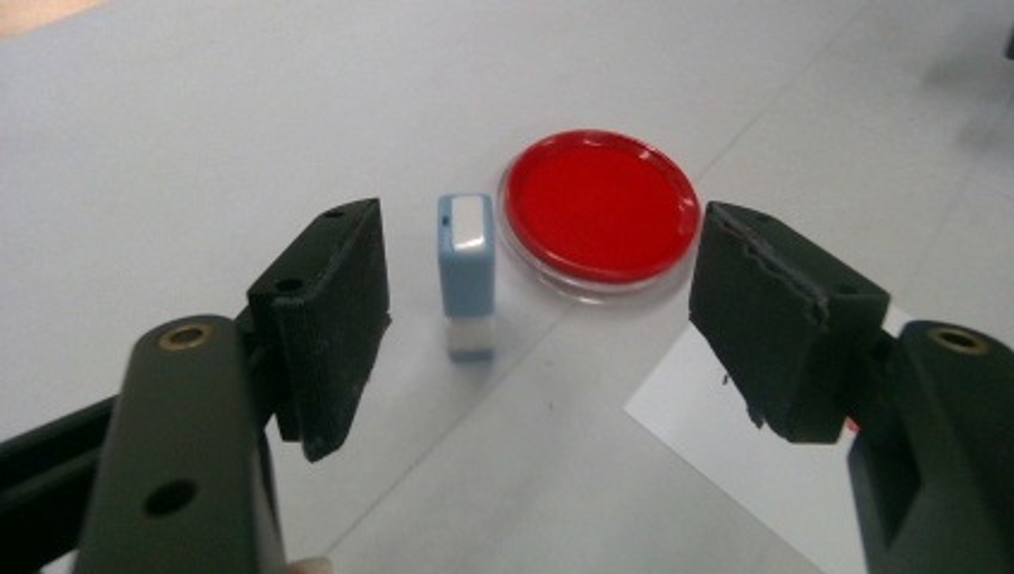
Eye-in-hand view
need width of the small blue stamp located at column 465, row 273 0.6 inches
